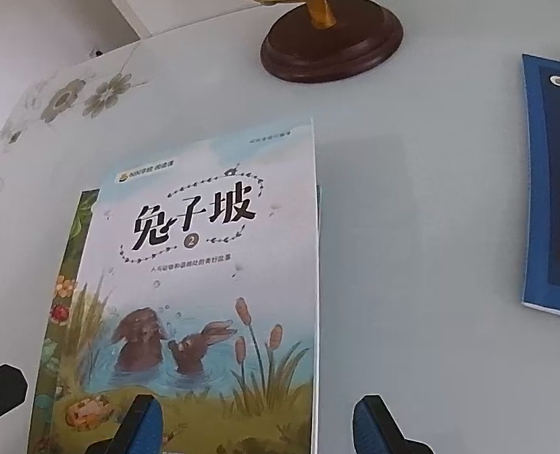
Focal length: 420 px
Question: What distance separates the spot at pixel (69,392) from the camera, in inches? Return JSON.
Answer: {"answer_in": 8.5}

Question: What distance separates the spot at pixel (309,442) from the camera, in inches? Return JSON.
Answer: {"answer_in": 6.2}

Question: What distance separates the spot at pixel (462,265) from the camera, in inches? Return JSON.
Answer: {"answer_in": 8.9}

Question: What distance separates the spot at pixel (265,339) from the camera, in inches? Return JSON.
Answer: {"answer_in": 7.6}

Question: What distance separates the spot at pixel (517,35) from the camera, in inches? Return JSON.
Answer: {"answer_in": 12.4}

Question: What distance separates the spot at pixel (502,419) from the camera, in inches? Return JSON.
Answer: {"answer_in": 6.9}

